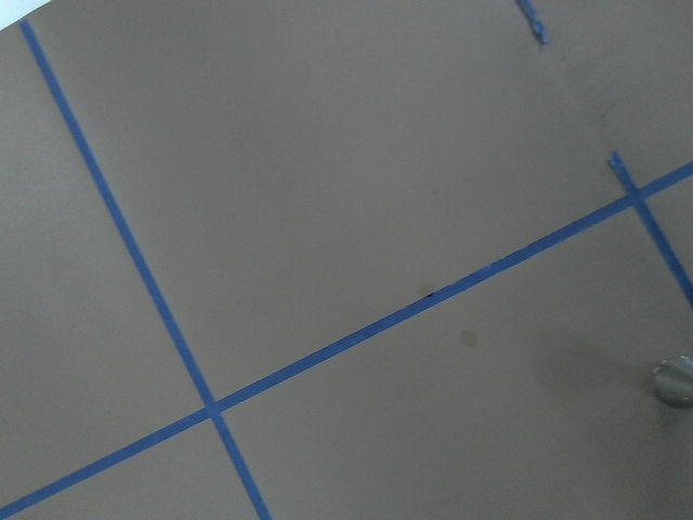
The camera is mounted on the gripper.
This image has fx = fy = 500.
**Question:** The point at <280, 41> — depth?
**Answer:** about 44 cm

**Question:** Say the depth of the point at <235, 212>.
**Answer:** about 44 cm

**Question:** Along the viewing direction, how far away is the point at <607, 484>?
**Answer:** about 41 cm

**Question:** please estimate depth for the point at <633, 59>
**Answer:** about 42 cm

